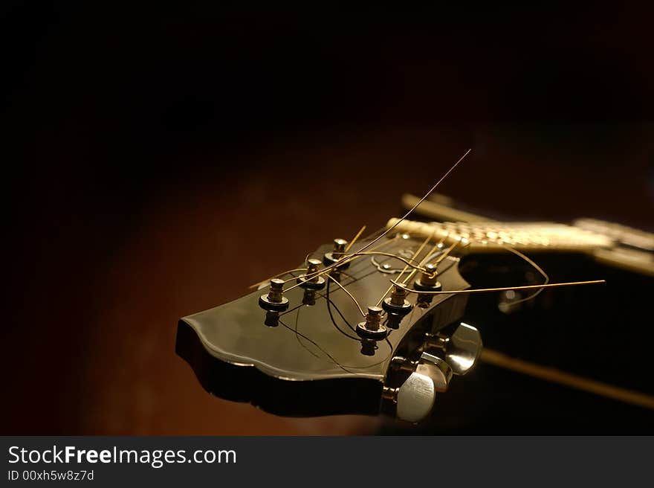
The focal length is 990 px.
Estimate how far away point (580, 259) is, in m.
0.746
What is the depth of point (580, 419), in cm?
80.3
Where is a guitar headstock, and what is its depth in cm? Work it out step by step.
Location: (339, 335)
Endpoints: (180, 355), (461, 313)
Apparent size = sqrt((461 - 180)^2 + (355 - 313)^2) = 284 px
Actual size ≈ 13.3 cm
Depth = focal length * actual size / apparent size = 990 * 13.3 / 284 = 46.4 cm
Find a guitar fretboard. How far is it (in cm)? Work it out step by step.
Location: (509, 234)
Endpoints: (386, 225), (612, 241)
Apparent size = sqrt((612 - 386)^2 + (241 - 225)^2) = 227 px
Actual size ≈ 15.4 cm
Depth = focal length * actual size / apparent size = 990 * 15.4 / 227 = 67.2 cm
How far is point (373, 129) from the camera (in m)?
0.852
